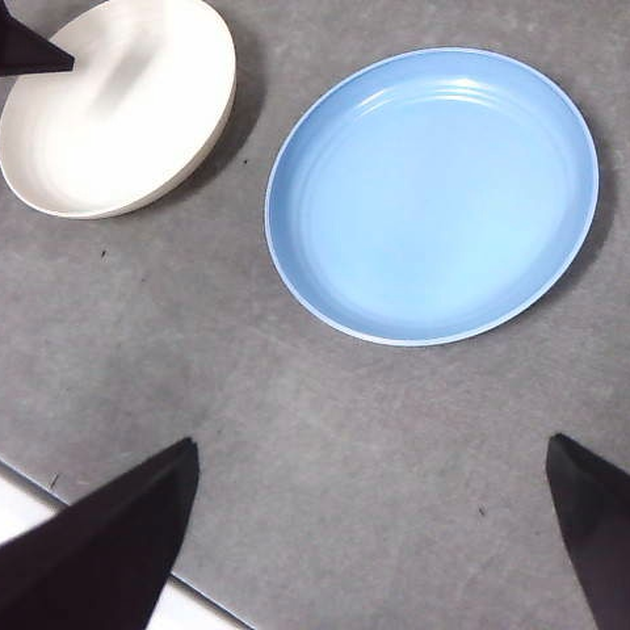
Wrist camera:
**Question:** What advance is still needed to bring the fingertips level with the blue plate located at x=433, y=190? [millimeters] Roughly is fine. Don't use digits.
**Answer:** two hundred seventy-two millimetres

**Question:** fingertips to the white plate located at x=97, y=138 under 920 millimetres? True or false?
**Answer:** true

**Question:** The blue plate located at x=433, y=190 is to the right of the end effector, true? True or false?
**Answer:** true

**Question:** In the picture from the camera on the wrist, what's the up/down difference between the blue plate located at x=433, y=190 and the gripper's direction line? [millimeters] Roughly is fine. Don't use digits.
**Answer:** nine millimetres up

